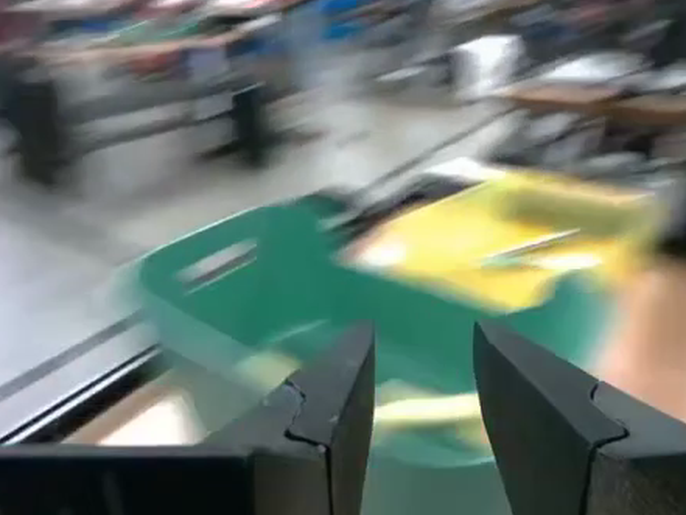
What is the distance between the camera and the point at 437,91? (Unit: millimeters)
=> 4973 mm
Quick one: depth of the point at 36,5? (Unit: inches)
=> 133.9 in
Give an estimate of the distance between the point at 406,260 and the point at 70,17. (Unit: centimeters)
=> 389.4 cm
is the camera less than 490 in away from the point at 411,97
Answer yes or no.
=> yes
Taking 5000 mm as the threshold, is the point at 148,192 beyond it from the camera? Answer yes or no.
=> no
